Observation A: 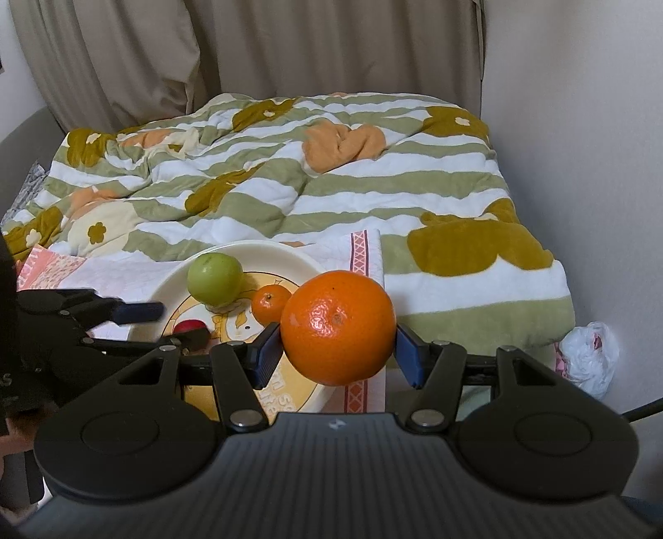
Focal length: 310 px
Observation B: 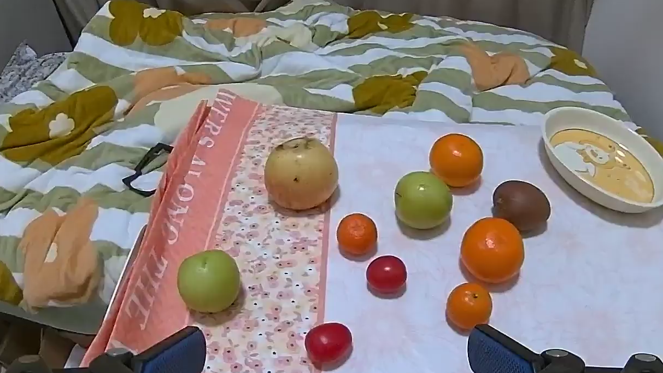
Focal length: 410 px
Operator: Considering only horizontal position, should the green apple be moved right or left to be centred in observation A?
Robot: right
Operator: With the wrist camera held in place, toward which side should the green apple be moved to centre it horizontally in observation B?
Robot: right
